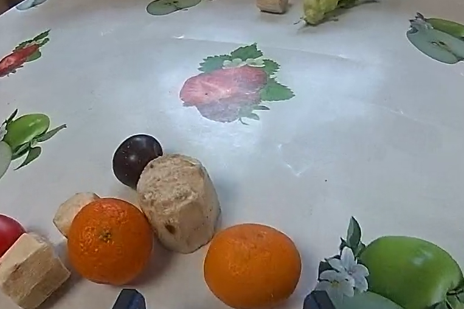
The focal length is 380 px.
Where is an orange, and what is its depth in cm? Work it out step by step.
Location: (252, 264)
Edge pixels: (204, 266), (300, 266)
Size in the image = 300 - 204 = 96 px
True size ~ 3.5 cm
Depth = focal length * true size / size in the image = 380 * 3.5 / 96 = 13.9 cm
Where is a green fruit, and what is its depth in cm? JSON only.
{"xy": [414, 272], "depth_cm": 14.5}
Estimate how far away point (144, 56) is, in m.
0.287
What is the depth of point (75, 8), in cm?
41.0
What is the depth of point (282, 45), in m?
0.268
